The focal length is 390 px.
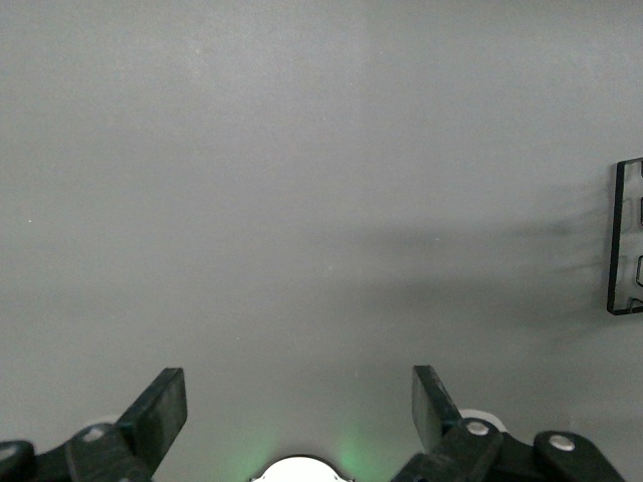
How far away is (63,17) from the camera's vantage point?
47.7cm

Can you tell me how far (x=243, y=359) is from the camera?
2.011 ft

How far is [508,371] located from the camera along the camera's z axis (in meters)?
0.612

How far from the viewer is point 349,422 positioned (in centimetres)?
64.4

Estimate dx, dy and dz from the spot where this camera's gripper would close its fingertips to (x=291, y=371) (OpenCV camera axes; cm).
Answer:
(-4.2, 13.7, 45.3)

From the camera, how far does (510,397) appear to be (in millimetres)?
626

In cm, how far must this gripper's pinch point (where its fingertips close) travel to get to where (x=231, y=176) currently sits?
41.5

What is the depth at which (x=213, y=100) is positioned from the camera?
1.649 feet

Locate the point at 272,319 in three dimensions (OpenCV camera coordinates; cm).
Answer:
(-7.9, 11.3, 59.2)

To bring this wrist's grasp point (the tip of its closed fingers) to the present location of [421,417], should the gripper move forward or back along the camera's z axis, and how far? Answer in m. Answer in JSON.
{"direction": "back", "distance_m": 0.027}

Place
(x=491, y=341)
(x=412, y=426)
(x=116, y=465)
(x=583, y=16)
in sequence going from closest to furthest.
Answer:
(x=116, y=465), (x=583, y=16), (x=491, y=341), (x=412, y=426)

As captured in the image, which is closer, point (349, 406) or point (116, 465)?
point (116, 465)

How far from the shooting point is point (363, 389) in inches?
24.62

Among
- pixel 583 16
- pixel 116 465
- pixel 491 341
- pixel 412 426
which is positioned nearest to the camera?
pixel 116 465

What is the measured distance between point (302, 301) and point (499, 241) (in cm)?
29.7

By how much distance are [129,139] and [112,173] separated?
54mm

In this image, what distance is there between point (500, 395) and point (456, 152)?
1.303ft

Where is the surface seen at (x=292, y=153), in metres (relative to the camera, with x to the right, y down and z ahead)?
(-0.042, -0.123, 0.521)

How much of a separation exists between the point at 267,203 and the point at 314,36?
0.220m

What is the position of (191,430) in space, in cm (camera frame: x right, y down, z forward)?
(-22.5, 31.3, 65.4)

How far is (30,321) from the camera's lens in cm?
59.7

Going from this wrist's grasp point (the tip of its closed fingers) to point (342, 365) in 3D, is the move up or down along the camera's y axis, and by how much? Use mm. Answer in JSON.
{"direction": "down", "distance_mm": 126}

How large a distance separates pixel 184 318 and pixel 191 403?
6.09 inches

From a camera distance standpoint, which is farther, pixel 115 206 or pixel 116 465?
pixel 115 206

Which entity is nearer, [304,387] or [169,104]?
[169,104]

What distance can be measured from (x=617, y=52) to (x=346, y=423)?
649mm

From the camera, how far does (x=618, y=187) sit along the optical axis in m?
0.527
